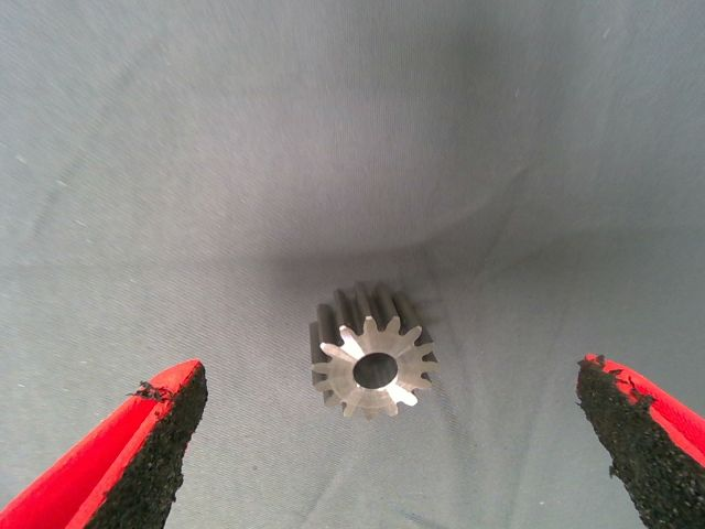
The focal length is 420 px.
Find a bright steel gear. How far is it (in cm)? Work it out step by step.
Location: (372, 357)
Opposite edges: (311, 352), (431, 349)
Apparent span = sqrt((431 - 311)^2 + (352 - 349)^2) = 120 px
Physical span: about 4.1 cm
Distance = focal length * physical span / apparent span = 420 * 4.1 / 120 = 14.3 cm
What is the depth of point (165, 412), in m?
0.077
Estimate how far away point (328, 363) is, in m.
0.142
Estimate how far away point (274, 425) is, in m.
0.180
